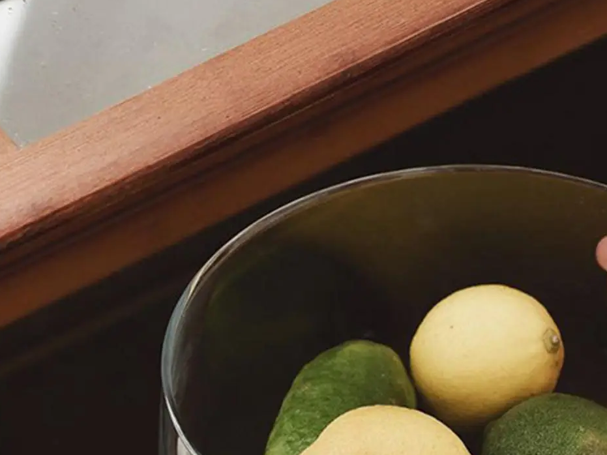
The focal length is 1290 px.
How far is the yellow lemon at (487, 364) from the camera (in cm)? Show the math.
Opposite edges: (409, 355), (564, 355)
Actual span ≈ 7.5 cm
Span in pixels = 564 - 409 = 155 px
Depth = focal length * actual span / span in pixels = 1290 * 7.5 / 155 = 62.4 cm
